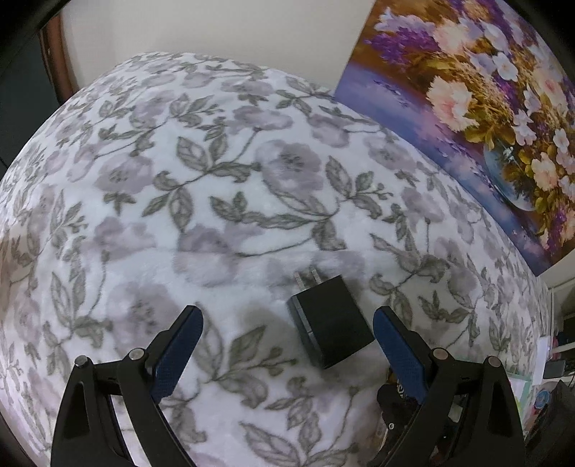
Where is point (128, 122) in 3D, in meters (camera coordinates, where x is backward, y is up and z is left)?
(-0.192, 0.157, 0.200)

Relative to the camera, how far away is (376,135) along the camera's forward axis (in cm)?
25.0

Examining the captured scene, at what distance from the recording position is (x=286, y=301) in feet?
0.511

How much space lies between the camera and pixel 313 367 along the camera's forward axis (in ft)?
0.464

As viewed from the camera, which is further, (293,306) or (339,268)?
(339,268)

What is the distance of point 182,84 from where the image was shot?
0.232 m

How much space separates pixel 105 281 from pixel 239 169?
152mm

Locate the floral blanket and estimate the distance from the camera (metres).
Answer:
(216,180), 0.182 metres

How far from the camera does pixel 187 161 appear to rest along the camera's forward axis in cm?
18.4

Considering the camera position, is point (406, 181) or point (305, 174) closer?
point (305, 174)

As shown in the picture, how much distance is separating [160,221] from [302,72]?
12.24 inches

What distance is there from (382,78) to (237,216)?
0.266m

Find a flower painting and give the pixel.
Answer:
(485, 108)

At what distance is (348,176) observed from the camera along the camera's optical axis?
211mm

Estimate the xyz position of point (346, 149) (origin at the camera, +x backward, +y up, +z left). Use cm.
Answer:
(-22.6, 11.0, -6.7)

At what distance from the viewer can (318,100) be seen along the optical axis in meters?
0.259

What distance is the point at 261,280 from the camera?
0.498 ft

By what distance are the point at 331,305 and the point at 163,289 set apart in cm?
11.8

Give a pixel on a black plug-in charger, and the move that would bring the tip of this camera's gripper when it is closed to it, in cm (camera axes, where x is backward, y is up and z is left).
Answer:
(332, 323), offset (0.1, -1.3, -2.9)

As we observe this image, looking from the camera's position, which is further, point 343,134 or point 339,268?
point 343,134
